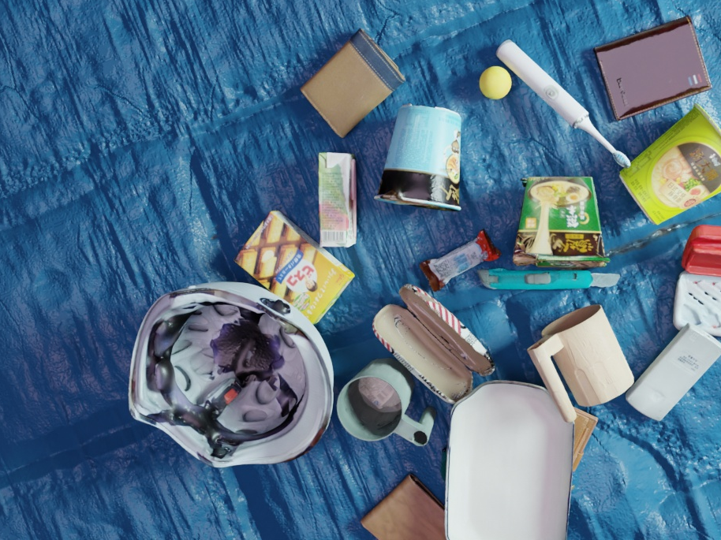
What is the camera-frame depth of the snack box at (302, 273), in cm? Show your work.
Opposite edges: (252, 233), (335, 301)
Actual span across the line of sight ≈ 14.4 cm
Span in the image = √((335 − 252)² + (301 − 233)²) = 107 px
Focal length ≈ 720 px
Depth = focal length × actual span / span in the image = 720 × 14.4 / 107 = 96.9 cm
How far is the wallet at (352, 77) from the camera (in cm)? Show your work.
Opposite edges: (318, 113), (384, 52)
Actual span across the line of sight ≈ 11.6 cm
Span in the image = √((384 − 318)² + (113 − 52)²) = 90 px
Depth = focal length × actual span / span in the image = 720 × 11.6 / 90 = 92.8 cm
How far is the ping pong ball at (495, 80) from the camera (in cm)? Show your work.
Opposite edges: (495, 65), (495, 99)
Actual span across the line of sight ≈ 4.3 cm
Span in the image = 99 − 65 = 34 px
Depth = focal length × actual span / span in the image = 720 × 4.3 / 34 = 91.1 cm
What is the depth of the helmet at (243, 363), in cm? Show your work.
Opposite edges: (130, 374), (333, 374)
Actual span across the line of sight ≈ 26.2 cm
Span in the image = 333 − 130 = 203 px
Depth = focal length × actual span / span in the image = 720 × 26.2 / 203 = 92.9 cm
